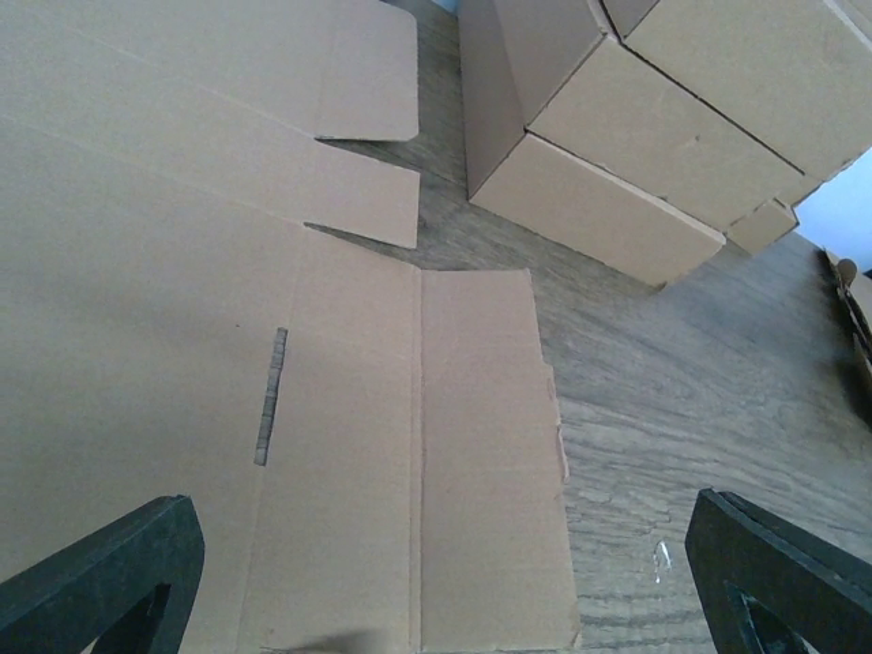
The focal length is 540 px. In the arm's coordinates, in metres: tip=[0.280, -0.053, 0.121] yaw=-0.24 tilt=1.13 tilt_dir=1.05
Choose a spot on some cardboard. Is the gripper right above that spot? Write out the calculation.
Cardboard: pixel (782, 67)
Where the gripper would land: (273, 608)
Offset right in the image: about 0.171 m
Offset up in the image: about 0.235 m
Image right, in the arm's axes = (cos(yaw), sin(yaw)) = (cos(-0.24), sin(-0.24)) = (0.971, -0.238)
Image up, in the arm's axes = (-sin(yaw), cos(yaw)) = (0.238, 0.971)
Move = offset right * image right + offset up * image up = 0.171 * (0.971, -0.238) + 0.235 * (0.238, 0.971) = (0.222, 0.187) m
Target = tip + move = (0.280, -0.053) + (0.222, 0.187) = (0.502, 0.134) m
Distance to move = sqrt(0.222^2 + 0.187^2) = 0.290 m
Lined up (within 0.02 m)? 0.290 >= 0.02, so no
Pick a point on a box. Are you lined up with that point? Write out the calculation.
Box: pixel (592, 98)
Where the gripper would land: (273, 608)
Offset right in the image: about 0.098 m
Offset up in the image: about 0.234 m
Image right, in the arm's axes = (cos(yaw), sin(yaw)) = (cos(-0.24), sin(-0.24)) = (0.971, -0.238)
Image up, in the arm's axes = (-sin(yaw), cos(yaw)) = (0.238, 0.971)
Move = offset right * image right + offset up * image up = 0.098 * (0.971, -0.238) + 0.234 * (0.238, 0.971) = (0.151, 0.204) m
Target = tip + move = (0.280, -0.053) + (0.151, 0.204) = (0.431, 0.151) m
Distance to move = sqrt(0.151^2 + 0.204^2) = 0.254 m
Lined up (within 0.02 m)? 0.254 >= 0.02, so no
